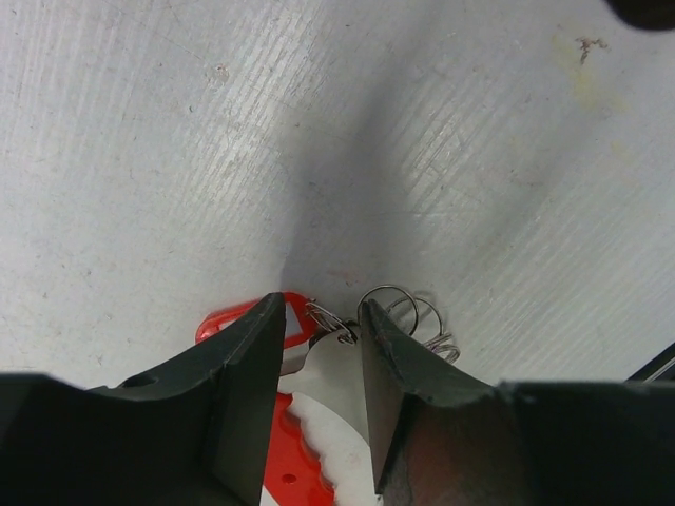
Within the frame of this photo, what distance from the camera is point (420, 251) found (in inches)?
5.75

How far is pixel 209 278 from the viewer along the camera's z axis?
6.08 inches

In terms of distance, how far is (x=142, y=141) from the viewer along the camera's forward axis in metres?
0.13

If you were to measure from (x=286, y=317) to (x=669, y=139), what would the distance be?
139 mm

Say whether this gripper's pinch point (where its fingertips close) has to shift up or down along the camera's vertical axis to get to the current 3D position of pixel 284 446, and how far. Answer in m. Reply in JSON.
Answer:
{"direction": "down", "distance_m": 0.068}

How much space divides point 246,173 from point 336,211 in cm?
3.2

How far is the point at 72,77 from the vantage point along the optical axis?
0.410ft

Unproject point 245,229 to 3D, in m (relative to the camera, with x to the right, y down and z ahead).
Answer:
(-0.031, -0.010, 0.145)

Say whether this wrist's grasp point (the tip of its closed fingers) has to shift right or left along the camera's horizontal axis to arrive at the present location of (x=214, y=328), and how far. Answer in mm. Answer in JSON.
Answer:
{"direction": "left", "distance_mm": 42}

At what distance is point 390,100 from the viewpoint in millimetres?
124

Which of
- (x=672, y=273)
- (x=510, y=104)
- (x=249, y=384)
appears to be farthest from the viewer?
(x=672, y=273)

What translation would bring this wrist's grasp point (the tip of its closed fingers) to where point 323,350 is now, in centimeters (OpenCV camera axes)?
(0.0, 2.0, 1.7)

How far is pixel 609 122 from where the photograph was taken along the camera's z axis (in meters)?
0.12

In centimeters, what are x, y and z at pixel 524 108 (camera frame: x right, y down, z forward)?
(5.7, -4.5, 12.4)

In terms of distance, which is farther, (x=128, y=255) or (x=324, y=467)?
(x=324, y=467)

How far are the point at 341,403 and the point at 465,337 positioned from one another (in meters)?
0.06

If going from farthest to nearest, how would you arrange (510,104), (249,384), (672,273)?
(672,273) → (510,104) → (249,384)

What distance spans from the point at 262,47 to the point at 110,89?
4.9 centimetres

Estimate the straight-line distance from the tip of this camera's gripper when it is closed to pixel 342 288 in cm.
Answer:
1.1

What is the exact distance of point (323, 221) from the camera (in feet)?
0.47

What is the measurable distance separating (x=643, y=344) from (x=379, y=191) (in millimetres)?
123

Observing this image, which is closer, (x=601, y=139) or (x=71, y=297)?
(x=601, y=139)

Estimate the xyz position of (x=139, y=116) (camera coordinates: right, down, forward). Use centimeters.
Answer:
(-6.1, -4.4, 12.9)

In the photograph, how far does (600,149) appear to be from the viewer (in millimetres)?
128

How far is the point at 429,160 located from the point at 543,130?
35 millimetres

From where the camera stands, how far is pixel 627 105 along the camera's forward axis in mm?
122
